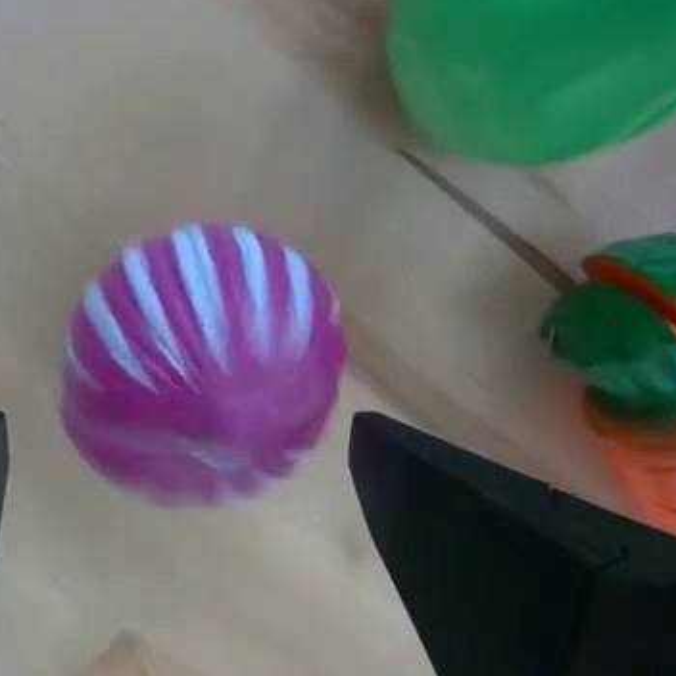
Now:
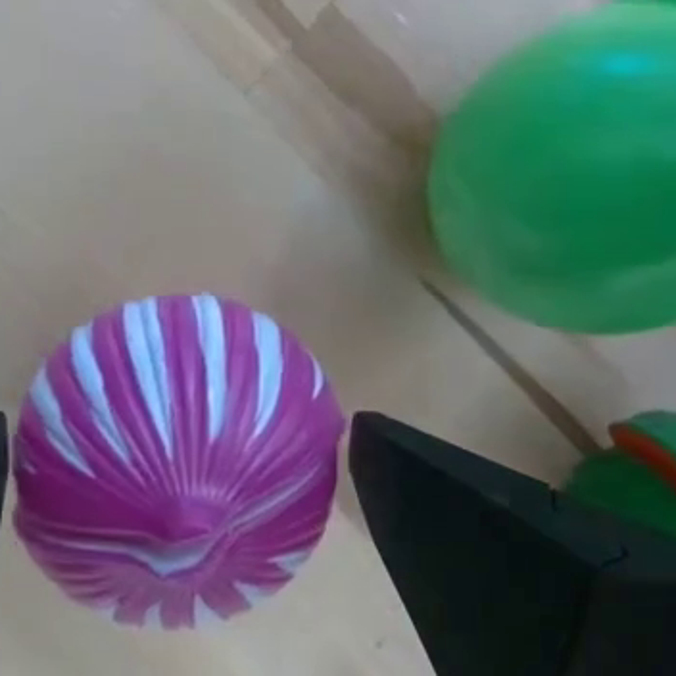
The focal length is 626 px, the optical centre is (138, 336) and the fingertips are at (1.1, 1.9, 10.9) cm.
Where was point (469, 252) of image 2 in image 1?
[430, 106]
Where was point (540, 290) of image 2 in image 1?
[490, 128]
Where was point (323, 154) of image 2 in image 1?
[298, 43]
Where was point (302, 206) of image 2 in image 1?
[280, 94]
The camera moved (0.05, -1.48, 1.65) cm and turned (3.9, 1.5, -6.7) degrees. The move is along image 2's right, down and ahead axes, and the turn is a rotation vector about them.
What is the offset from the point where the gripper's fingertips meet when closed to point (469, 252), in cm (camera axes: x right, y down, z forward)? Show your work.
Same point in image 1: (430, 106)
Lens distortion: small
Without the rotation = (430, 106) rotated by (-3.9, -1.5, 6.7) degrees = (426, 189)
Shift in y = 189 − 252 = -63 px
Pixels from centre = 189 − 336 = -147 px
Depth = (focal length × move down − pixels from centre × move ahead) ÷ shift = (626 × (-1.48) − (-147) × 1.65) ÷ (-63) = (-926.48 − (-242.55)) ÷ (-63) = -683.93 ÷ (-63) = 10.9 cm
Right of the camera = (x − centre x) × depth ÷ focal length = (469 − 138) × 10.9 ÷ 626 = 5.8 cm
Down from the camera = (y − centre y) × depth ÷ focal length = (252 − 336) × 10.9 ÷ 626 = -1.5 cm
From the fingertips = (right, down, depth) − fingertips = (5.8, -1.5, 10.9) − (1.1, 1.9, 10.9) = (4.7, -3.4, 0.0) cm
Would the fingertips close on that exact spot? no
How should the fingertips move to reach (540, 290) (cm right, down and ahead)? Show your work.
Same point in image 1: (490, 128)
Lens distortion: small
Without the rotation = (490, 128) rotated by (-3.9, -1.5, 6.7) degrees = (481, 217)
Shift in y = 217 − 290 = -73 px
Pixels from centre = 217 − 336 = -119 px
Depth = (focal length × move down − pixels from centre × move ahead) ÷ shift = (626 × (-1.48) − (-119) × 1.65) ÷ (-73) = (-926.48 − (-196.35)) ÷ (-73) = -730.13 ÷ (-73) = 10.0 cm
Right of the camera = (x − centre x) × depth ÷ focal length = (540 − 138) × 10.0 ÷ 626 = 6.4 cm
Down from the camera = (y − centre y) × depth ÷ focal length = (290 − 336) × 10.0 ÷ 626 = -0.7 cm
From the fingertips = (right, down, depth) − fingertips = (6.4, -0.7, 10.0) − (1.1, 1.9, 10.9) = (5.3, -2.6, -0.9) cm
Would the fingertips close on that exact spot? no
